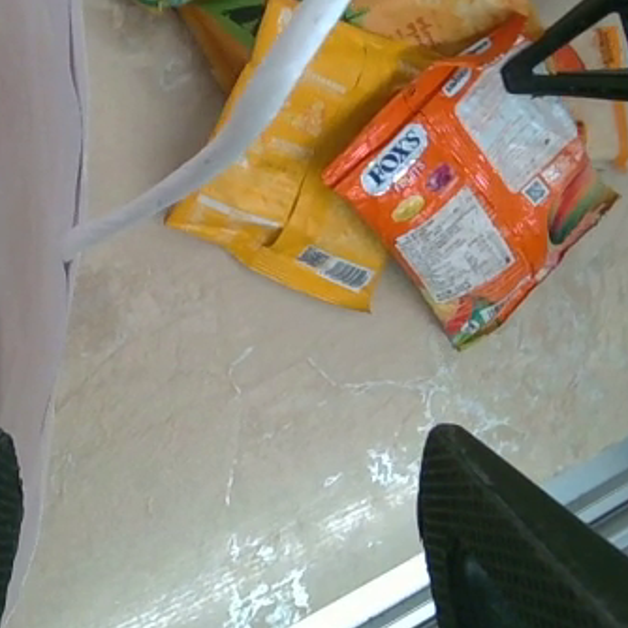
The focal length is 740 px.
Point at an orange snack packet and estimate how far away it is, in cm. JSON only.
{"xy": [472, 177], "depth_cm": 38.7}
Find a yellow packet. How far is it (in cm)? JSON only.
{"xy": [267, 209], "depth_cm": 38.2}
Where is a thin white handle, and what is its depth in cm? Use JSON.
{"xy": [260, 106], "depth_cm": 7.7}
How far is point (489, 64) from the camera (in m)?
0.382
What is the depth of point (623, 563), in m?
0.061
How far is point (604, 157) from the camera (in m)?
0.474
